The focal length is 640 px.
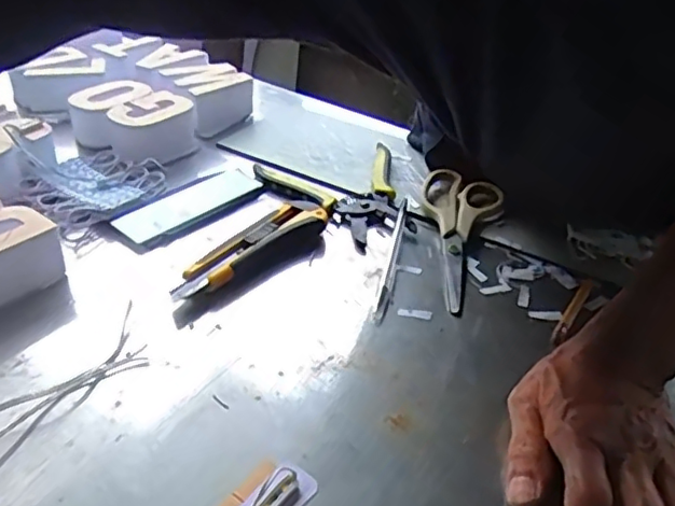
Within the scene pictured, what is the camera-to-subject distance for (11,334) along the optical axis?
438 mm

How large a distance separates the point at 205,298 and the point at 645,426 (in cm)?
29.3

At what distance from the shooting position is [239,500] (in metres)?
0.288

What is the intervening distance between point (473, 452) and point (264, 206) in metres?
0.314

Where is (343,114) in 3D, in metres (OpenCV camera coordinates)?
(0.007, -0.166, 0.764)

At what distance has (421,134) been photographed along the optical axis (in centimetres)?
69.5

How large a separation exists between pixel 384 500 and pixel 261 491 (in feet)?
0.284

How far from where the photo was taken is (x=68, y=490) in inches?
13.34

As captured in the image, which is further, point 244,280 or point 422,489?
point 244,280

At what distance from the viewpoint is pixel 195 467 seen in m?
0.354

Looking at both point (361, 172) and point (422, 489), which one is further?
point (361, 172)

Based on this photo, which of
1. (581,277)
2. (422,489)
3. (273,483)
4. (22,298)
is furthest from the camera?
(581,277)

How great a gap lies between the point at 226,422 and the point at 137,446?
0.169ft

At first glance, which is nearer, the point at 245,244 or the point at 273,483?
the point at 273,483

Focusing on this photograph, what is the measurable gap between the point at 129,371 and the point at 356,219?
24.1 cm

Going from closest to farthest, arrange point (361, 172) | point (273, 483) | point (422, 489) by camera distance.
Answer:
point (273, 483) → point (422, 489) → point (361, 172)

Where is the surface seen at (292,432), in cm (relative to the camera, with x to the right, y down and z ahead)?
(-2.6, 10.5, 37.6)

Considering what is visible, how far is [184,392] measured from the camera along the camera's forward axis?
39.7 centimetres

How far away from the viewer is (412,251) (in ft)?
1.727

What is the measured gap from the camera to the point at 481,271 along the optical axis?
52.4 centimetres

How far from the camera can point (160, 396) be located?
0.394 metres

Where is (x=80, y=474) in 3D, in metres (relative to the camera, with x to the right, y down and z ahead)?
(-0.140, 0.120, 0.347)

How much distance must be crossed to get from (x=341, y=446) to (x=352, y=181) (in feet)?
1.051
